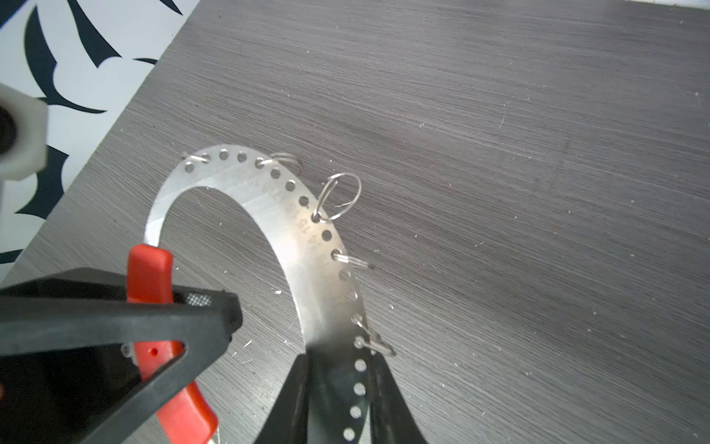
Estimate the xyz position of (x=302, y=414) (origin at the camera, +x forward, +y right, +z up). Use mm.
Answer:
(66, -10, -47)

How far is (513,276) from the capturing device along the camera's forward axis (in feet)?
0.740

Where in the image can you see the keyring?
(317, 215)

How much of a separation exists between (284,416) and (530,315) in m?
0.236

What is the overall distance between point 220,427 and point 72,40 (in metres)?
0.569

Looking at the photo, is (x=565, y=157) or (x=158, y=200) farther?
(x=565, y=157)

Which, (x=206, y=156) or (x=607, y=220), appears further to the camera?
(x=607, y=220)

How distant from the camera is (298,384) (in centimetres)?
7.4

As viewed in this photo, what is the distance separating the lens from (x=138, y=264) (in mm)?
102

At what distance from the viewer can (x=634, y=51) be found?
0.855 feet

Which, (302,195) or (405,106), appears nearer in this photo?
(302,195)

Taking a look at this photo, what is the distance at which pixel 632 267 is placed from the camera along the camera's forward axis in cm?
20.9

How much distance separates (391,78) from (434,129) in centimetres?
9.0

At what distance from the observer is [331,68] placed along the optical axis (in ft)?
1.130

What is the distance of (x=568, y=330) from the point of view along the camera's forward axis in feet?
0.674

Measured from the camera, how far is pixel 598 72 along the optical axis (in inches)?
10.32

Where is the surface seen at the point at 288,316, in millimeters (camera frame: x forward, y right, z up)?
(260, -52, -90)

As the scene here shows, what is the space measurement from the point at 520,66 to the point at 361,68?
0.612ft
